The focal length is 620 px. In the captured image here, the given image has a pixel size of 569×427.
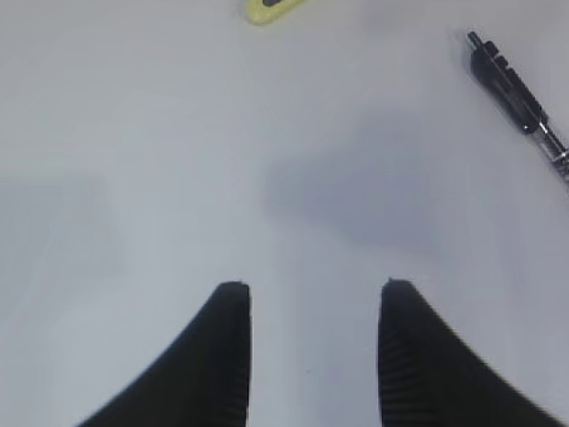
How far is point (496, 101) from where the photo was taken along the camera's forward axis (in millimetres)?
304

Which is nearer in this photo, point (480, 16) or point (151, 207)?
point (151, 207)

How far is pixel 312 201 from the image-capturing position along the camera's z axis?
0.948 feet

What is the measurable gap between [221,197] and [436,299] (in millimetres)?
110

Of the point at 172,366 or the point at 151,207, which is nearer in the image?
the point at 172,366

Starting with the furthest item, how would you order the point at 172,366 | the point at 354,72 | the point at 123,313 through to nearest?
the point at 354,72, the point at 123,313, the point at 172,366

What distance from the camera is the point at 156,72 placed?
0.29 meters

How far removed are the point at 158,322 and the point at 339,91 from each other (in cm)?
13.6

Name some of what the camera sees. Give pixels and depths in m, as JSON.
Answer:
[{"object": "black pen", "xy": [562, 152], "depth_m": 0.295}]

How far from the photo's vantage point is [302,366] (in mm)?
278

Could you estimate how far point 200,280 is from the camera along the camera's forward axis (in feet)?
0.92

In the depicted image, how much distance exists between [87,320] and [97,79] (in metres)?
0.11

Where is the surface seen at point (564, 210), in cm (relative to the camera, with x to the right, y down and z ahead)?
(13.6, -0.2, 29.9)

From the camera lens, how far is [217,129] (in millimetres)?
290

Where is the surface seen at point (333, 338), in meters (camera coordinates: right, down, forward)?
(0.022, 0.056, 0.281)

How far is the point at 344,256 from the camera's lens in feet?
0.94

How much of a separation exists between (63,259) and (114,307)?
0.03 meters

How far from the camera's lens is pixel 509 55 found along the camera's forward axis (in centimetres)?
30.8
